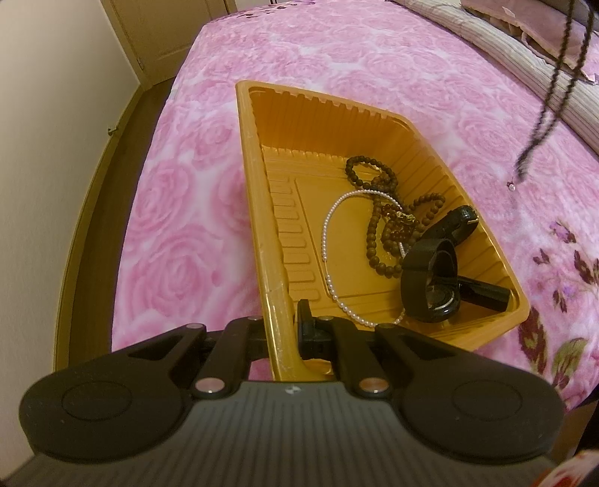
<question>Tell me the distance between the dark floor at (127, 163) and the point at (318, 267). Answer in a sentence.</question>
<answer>They're about 1620 millimetres apart.</answer>
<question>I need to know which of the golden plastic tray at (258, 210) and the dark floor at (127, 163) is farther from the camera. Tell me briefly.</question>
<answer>Probably the dark floor.</answer>
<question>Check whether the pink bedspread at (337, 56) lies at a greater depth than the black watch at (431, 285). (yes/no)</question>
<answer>Yes</answer>
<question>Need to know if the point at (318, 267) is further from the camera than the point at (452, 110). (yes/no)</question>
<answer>No</answer>
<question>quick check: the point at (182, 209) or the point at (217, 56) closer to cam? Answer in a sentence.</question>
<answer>That would be the point at (182, 209).</answer>
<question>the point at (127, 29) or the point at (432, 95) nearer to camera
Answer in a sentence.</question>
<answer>The nearer one is the point at (432, 95).</answer>
